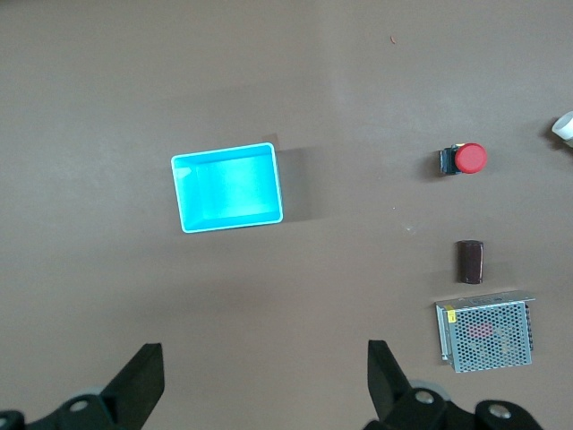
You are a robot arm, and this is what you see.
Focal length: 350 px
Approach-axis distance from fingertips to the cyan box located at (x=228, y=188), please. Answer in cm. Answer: ~39.4 cm
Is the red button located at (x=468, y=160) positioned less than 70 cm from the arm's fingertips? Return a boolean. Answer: true
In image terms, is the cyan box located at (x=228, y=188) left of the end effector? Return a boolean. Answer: true
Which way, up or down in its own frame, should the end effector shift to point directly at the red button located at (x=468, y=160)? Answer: up
